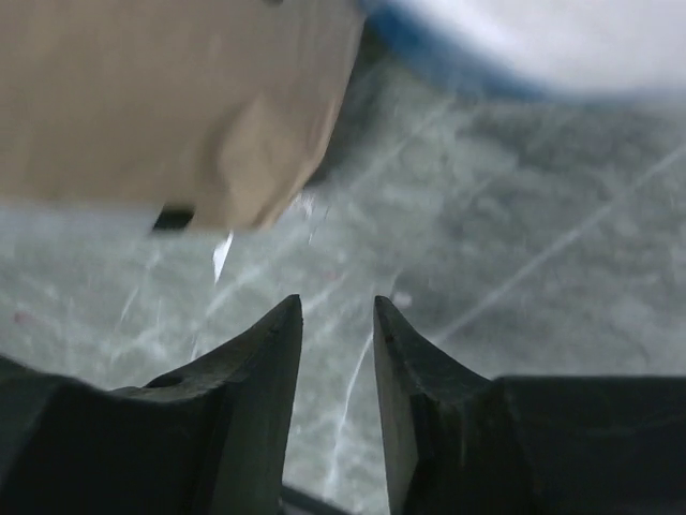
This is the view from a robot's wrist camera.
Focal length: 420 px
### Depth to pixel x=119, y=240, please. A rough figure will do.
0.20 meters.

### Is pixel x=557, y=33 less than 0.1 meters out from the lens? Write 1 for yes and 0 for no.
0

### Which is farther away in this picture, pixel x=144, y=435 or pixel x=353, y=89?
Pixel x=353, y=89.

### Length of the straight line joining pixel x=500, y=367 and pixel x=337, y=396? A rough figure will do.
0.08 meters.

